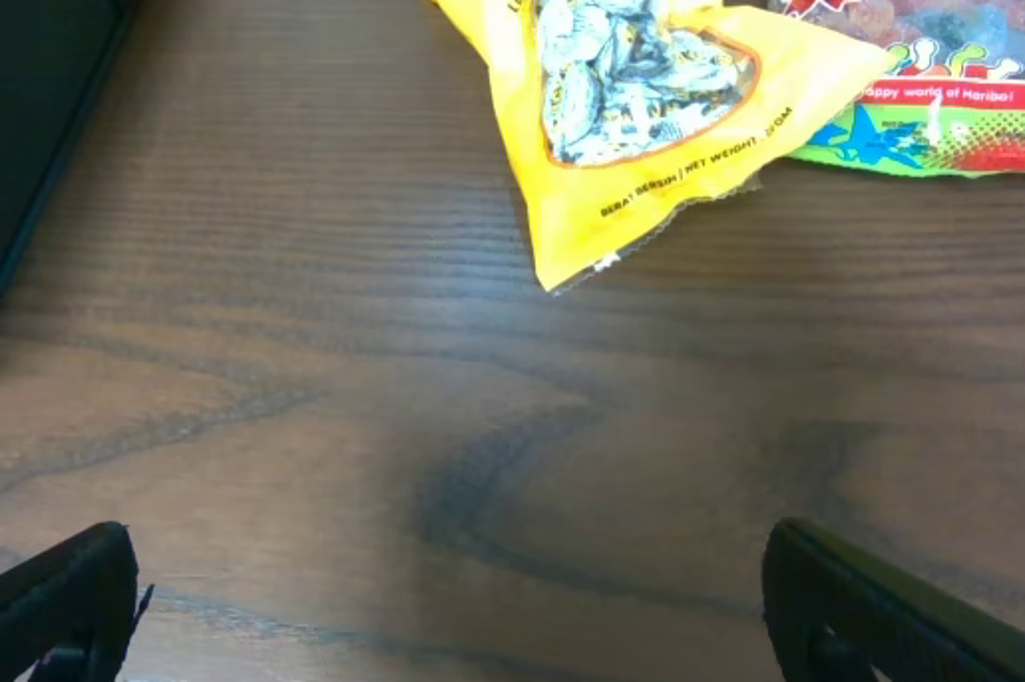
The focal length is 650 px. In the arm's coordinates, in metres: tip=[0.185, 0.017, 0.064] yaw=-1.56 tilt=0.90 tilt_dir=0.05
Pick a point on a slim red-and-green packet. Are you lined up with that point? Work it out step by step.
Slim red-and-green packet: at (970, 112)
Where the gripper would land if lowered vertically: (453, 611)
Gap right in the picture ≈ 0.163 m
Gap up in the picture ≈ 0.142 m
Picture right, in the arm's axes = (cos(yaw), sin(yaw)) = (cos(-1.56), sin(-1.56)) = (0.011, -1.000)
Picture up, in the arm's axes = (-sin(yaw), cos(yaw)) = (1.000, 0.011)
Move = gap right × picture right + gap up × picture up = 0.163 × (0.011, -1.000) + 0.142 × (1.000, 0.011) = (0.144, -0.161) m
New position = tip + move = (0.185, 0.017) + (0.144, -0.161) = (0.329, -0.144) m
Length of the move = √(0.144² + (-0.161)²) = 0.216 m
Lined up (within 0.02 m)? 0.216 ≥ 0.02, so no
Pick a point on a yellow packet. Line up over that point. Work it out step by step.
Yellow packet: at (659, 88)
Where the gripper would land if lowered vertically: (453, 611)
Gap right in the picture ≈ 0.061 m
Gap up in the picture ≈ 0.137 m
Picture right, in the arm's axes = (cos(yaw), sin(yaw)) = (cos(-1.56), sin(-1.56)) = (0.011, -1.000)
Picture up, in the arm's axes = (-sin(yaw), cos(yaw)) = (1.000, 0.011)
Move = gap right × picture right + gap up × picture up = 0.061 × (0.011, -1.000) + 0.137 × (1.000, 0.011) = (0.138, -0.059) m
New position = tip + move = (0.185, 0.017) + (0.138, -0.059) = (0.323, -0.042) m
Length of the move = √(0.138² + (-0.059)²) = 0.150 m
Lined up to begin with (within 0.02 m)? 0.150 ≥ 0.02, so no
